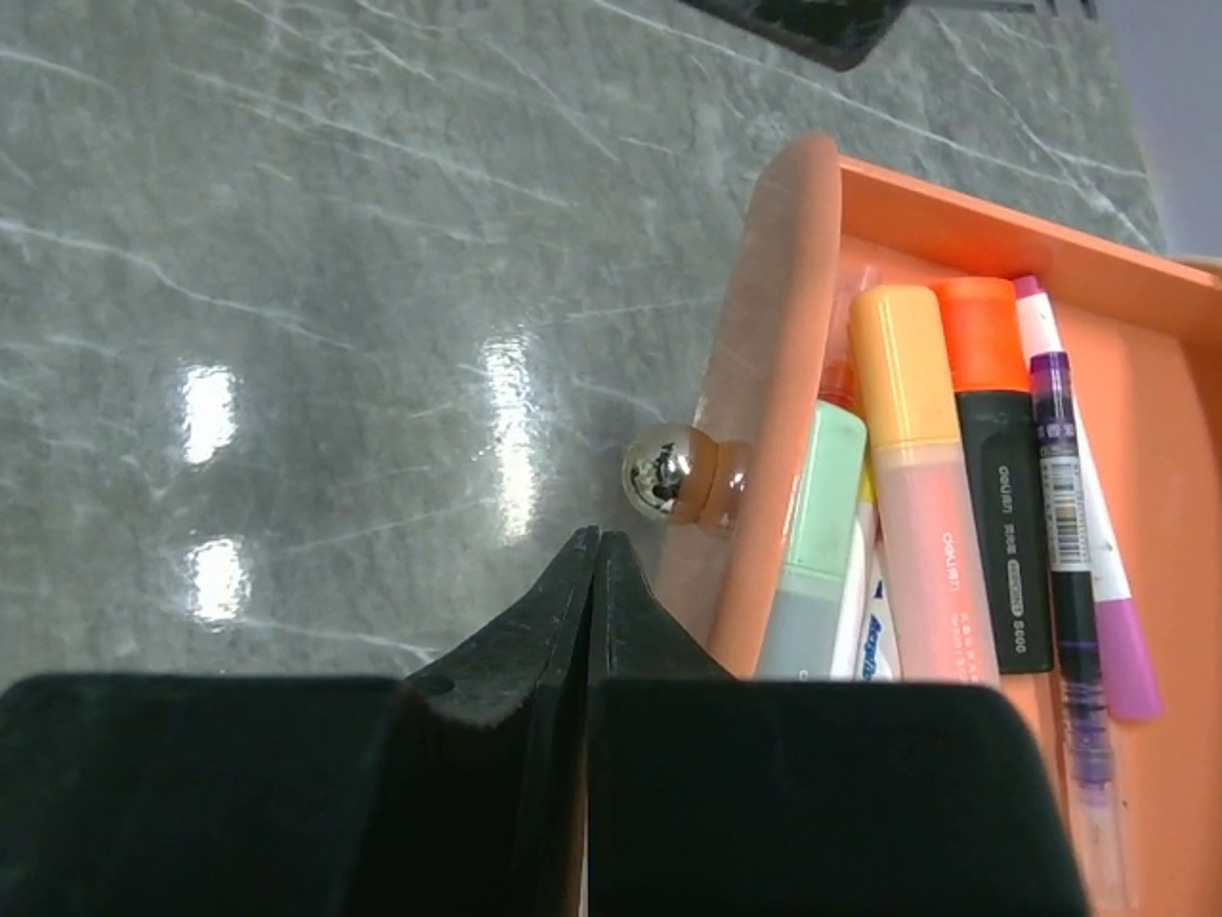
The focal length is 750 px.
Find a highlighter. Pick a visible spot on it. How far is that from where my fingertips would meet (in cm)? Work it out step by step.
Where the fingertips would meet: pixel (598, 548), depth ≈ 14.9 cm
Highlighter: pixel (936, 577), depth ≈ 17.5 cm
Ahead = object depth − fingertip depth = 17.5 − 14.9 = 2.6 cm
Right of the fingertips ≈ 7.8 cm
Down from the fingertips ≈ 1.0 cm
Straight-line distance = √(ahead² + right² + down²) = √(2.6² + 7.8² + 1.0²) = 8.3 cm
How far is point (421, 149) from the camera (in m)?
0.375
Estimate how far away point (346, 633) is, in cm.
32.5
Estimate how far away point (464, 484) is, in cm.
34.9
